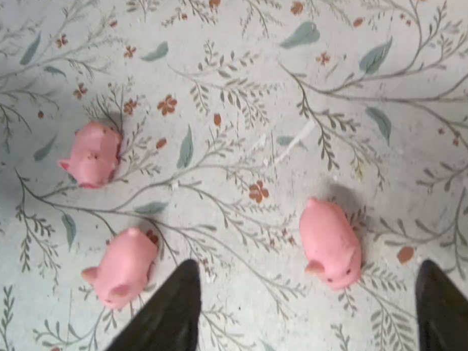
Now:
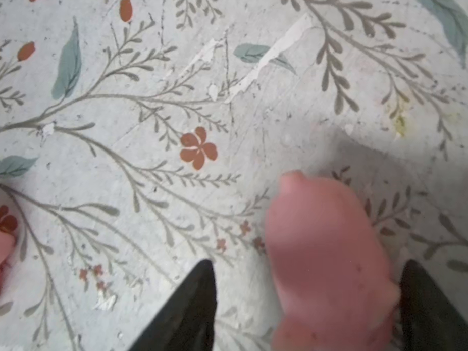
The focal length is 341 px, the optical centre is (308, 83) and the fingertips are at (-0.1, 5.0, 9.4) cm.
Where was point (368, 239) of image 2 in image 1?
[342, 226]
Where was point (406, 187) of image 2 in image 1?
[364, 205]
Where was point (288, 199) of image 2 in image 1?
[306, 210]
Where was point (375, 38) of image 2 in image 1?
[346, 132]
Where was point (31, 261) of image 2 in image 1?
[166, 260]
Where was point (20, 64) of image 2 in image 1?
[158, 150]
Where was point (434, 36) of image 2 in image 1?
[374, 130]
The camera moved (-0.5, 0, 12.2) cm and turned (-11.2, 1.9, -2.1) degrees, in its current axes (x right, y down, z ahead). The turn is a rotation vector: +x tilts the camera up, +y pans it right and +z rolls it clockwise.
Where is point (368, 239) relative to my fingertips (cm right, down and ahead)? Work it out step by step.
Same point in image 1: (342, 226)
Lens distortion: small, but non-square pixels can throw off triangulation
Depth ≈ 8.9 cm
Right of the camera ≈ 1.6 cm
Down from the camera ≈ 3.8 cm
From the fingertips = (right, down, depth) − fingertips = (1.6, 3.8, 8.9) − (-0.1, 5.0, 9.4) = (1.7, -1.2, -0.5) cm
If I closed now, would that point be between the fingertips? maybe
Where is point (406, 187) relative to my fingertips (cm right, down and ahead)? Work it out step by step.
Same point in image 1: (364, 205)
Lens distortion: small
Corrected for the turn = (364, 205) rotated by (11.2, -1.9, 2.1) degrees = (347, 135)
Disparity in x = 347 − 406 = -59 px
Pixels from centre = 347 − 308 = 39 px
Depth = (focal length × move right − pixels from centre × move ahead) ÷ disparity = (341 × (-0.5) − 39 × 12.2) ÷ (-59) = (-170.5 − 475.8) ÷ (-59) = -646.3 ÷ (-59) = 11.0 cm
Right of the camera ≈ 3.2 cm
Down from the camera ≈ 3.1 cm
From the fingertips = (right, down, depth) − fingertips = (3.2, 3.1, 11.0) − (-0.1, 5.0, 9.4) = (3.3, -1.9, 1.6) cm
If I closed now, would that point be between the fingertips? no
